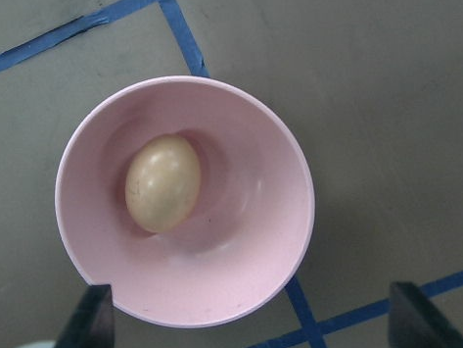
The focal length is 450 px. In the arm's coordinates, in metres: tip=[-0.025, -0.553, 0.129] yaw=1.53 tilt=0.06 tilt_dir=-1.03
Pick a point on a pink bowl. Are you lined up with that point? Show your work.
Pink bowl: pixel (205, 273)
Where the gripper would land: (243, 198)
Error right in the image ≈ -0.022 m
Error up in the image ≈ -0.041 m
Image right, in the arm's axes = (cos(yaw), sin(yaw)) = (cos(1.53), sin(1.53)) = (0.041, 0.999)
Image up, in the arm's axes = (-sin(yaw), cos(yaw)) = (-0.999, 0.041)
Move = error right × image right + error up × image up = -0.022 × (0.041, 0.999) + (-0.041) × (-0.999, 0.041) = (0.040, -0.024) m
New position = tip + move = (-0.025, -0.553) + (0.040, -0.024) = (0.015, -0.577) m
Length of the move = √(0.040² + (-0.024)²) = 0.047 m
Lined up (within 0.02 m)? 0.047 ≥ 0.02, so no
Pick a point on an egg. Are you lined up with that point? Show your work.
Egg: pixel (163, 178)
Where the gripper would land: (243, 198)
Error right in the image ≈ -0.045 m
Error up in the image ≈ 0.018 m
Image right, in the arm's axes = (cos(yaw), sin(yaw)) = (cos(1.53), sin(1.53)) = (0.041, 0.999)
Image up, in the arm's axes = (-sin(yaw), cos(yaw)) = (-0.999, 0.041)
Move = error right × image right + error up × image up = -0.045 × (0.041, 0.999) + 0.018 × (-0.999, 0.041) = (-0.020, -0.044) m
New position = tip + move = (-0.025, -0.553) + (-0.020, -0.044) = (-0.045, -0.597) m
Length of the move = √((-0.020)² + (-0.044)²) = 0.048 m
Lined up (within 0.02 m)? 0.048 ≥ 0.02, so no
